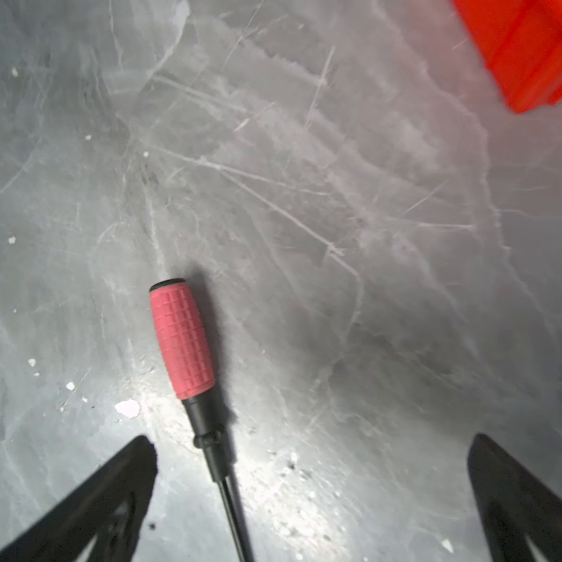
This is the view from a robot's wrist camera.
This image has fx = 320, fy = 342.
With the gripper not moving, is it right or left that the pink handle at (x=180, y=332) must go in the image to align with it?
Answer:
Right
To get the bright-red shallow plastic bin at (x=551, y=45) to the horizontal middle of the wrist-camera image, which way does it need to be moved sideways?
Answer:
Left
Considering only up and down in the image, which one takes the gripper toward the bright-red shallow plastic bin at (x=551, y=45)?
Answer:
Up
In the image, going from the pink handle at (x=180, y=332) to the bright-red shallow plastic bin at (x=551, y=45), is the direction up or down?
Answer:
Up
